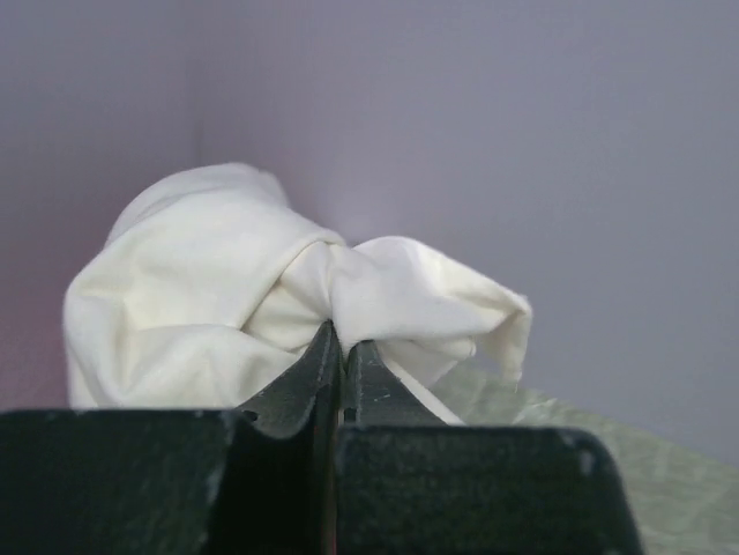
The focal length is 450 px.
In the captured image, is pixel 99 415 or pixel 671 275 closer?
pixel 99 415

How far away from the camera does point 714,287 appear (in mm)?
389

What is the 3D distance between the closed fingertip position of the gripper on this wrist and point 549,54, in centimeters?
23.8

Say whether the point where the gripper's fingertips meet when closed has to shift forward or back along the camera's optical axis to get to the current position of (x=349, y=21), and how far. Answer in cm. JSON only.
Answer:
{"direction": "forward", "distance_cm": 15.1}

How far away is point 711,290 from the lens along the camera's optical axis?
0.392 meters

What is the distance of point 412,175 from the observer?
0.390 m

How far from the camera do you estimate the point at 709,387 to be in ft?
1.664

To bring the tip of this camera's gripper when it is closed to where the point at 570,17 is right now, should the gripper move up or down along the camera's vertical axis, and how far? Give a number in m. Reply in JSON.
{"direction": "up", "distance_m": 0.171}

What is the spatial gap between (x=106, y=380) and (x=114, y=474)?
0.136 m

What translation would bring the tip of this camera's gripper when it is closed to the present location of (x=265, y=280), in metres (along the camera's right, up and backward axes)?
(-0.031, 0.018, -0.014)

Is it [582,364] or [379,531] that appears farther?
[582,364]

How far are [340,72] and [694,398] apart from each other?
54.1 centimetres

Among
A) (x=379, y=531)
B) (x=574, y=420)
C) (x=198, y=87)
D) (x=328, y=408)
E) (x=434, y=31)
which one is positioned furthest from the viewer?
(x=574, y=420)

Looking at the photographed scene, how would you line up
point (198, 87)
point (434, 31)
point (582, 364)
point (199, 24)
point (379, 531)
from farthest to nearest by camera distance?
point (582, 364), point (198, 87), point (199, 24), point (434, 31), point (379, 531)

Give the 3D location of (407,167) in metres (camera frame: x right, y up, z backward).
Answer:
(0.033, 0.096, -0.385)

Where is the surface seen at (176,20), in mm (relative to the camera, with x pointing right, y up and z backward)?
(-137, 185, -319)

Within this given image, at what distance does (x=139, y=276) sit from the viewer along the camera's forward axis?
0.170 meters

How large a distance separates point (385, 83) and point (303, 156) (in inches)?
4.45

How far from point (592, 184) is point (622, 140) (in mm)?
42

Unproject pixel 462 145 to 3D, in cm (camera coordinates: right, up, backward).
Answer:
(7.4, 10.5, -35.1)

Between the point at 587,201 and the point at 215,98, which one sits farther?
the point at 215,98

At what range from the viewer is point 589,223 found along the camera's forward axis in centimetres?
37.5

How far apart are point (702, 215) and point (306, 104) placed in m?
0.317

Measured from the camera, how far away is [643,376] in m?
0.528

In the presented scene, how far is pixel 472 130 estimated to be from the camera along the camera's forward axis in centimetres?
33.8

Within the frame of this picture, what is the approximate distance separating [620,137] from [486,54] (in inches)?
4.30

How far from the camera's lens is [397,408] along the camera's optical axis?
0.265 ft
